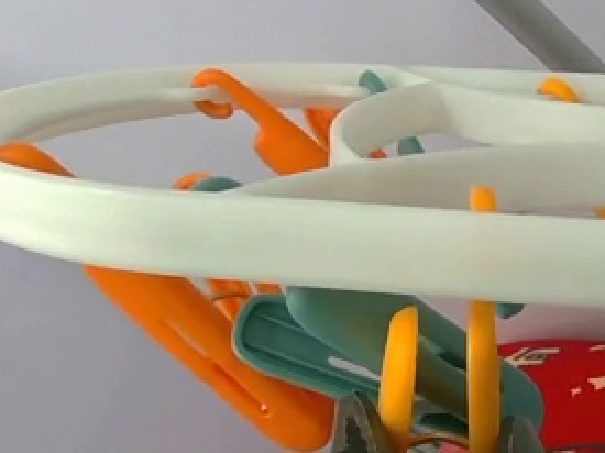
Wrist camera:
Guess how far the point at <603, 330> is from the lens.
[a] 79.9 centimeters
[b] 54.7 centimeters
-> [a]
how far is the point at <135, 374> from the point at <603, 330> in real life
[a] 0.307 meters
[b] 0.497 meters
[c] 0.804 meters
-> [b]
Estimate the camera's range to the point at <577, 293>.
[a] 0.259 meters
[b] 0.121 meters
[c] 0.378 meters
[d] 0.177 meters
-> [b]
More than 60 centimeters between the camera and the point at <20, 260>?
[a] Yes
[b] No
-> [a]
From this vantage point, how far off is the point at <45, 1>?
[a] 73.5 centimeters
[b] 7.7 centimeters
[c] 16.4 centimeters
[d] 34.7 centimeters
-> [a]
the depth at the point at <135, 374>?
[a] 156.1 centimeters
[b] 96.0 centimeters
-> [b]
